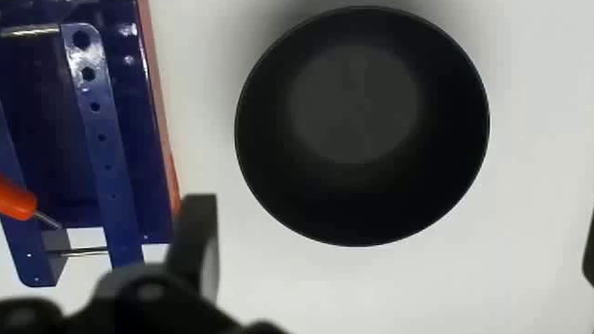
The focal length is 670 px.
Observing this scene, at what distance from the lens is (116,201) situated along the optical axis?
462 mm

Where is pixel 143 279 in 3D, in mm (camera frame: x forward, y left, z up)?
(114, 26, -19)

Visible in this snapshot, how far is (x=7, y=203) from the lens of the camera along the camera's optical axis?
0.397 m

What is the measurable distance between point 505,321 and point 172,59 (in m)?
0.363

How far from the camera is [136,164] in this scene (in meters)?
0.467

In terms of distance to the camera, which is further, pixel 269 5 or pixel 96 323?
pixel 269 5

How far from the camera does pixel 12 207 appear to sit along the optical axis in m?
0.399

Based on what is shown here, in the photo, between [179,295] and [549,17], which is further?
[549,17]

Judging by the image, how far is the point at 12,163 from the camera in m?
0.461

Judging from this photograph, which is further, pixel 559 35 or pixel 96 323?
pixel 559 35

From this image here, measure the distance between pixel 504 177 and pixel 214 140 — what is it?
0.761 ft

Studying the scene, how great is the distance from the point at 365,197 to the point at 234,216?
114mm

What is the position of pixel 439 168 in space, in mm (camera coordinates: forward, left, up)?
(493, -104, -1)

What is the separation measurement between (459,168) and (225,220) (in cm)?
19.6

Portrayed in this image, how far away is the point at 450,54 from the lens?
1.478 ft

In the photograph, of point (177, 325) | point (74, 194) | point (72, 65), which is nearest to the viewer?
point (177, 325)

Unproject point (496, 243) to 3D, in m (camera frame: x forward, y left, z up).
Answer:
(0.562, -0.167, -0.065)

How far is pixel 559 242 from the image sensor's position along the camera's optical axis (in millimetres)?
560

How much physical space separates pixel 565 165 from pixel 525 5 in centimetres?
13.3

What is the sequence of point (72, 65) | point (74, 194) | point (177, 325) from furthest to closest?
1. point (74, 194)
2. point (72, 65)
3. point (177, 325)

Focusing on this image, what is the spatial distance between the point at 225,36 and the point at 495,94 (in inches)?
8.12

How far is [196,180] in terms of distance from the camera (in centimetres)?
54.2

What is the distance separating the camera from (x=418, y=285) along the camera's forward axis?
57.9 centimetres
